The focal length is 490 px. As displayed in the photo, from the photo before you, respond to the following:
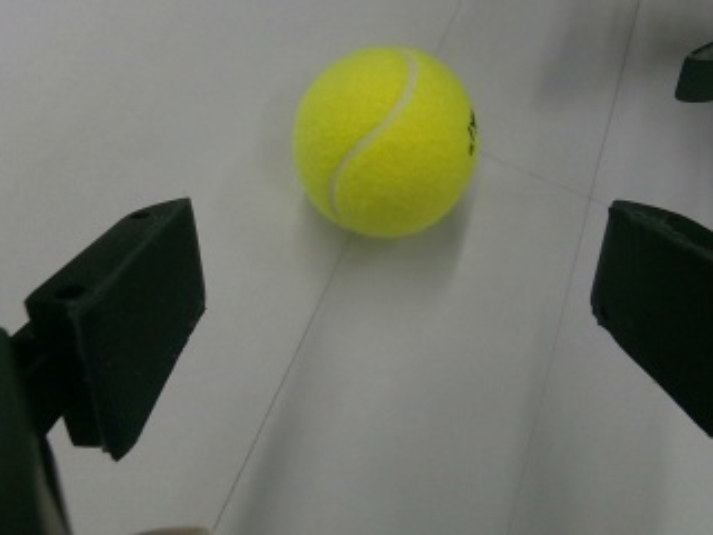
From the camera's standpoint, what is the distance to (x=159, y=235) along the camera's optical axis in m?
0.084

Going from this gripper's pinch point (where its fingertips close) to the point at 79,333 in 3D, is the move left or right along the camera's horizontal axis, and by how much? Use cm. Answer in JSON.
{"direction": "left", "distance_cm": 4.4}

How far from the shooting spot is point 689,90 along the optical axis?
0.165 meters

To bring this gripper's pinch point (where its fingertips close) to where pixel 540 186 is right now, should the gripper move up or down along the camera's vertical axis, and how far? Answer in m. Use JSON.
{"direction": "up", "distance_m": 0.033}

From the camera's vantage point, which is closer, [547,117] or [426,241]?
[426,241]

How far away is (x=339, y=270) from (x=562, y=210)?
0.106 m

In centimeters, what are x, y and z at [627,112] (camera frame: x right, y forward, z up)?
(13.9, 24.3, 7.9)

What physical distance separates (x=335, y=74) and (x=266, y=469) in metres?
0.133

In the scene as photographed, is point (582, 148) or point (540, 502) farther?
point (582, 148)

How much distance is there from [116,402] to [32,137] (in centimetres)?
17.6

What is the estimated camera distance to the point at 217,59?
0.742 feet

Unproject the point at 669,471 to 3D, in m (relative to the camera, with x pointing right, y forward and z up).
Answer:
(0.117, 0.177, -0.076)

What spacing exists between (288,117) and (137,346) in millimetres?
163

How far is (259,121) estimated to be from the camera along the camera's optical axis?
0.707 feet

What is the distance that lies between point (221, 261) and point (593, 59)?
221 mm

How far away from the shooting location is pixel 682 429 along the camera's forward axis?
184mm

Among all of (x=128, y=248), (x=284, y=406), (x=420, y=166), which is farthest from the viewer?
(x=284, y=406)

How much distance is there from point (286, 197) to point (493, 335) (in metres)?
0.101

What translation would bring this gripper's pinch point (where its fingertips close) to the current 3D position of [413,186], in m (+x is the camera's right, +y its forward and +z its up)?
(0.011, 0.045, 0.021)

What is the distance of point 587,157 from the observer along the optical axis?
22.9 centimetres

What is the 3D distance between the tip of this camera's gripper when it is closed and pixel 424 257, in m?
0.094

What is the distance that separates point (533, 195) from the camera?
218 millimetres

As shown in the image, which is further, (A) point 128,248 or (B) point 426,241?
(B) point 426,241

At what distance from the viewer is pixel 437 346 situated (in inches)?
7.31

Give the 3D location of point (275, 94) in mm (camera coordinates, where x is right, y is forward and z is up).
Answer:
(-37, 222, 79)

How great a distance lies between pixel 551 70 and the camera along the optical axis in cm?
24.9

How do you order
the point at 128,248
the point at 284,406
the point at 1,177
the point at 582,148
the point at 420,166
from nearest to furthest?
the point at 128,248
the point at 420,166
the point at 284,406
the point at 1,177
the point at 582,148
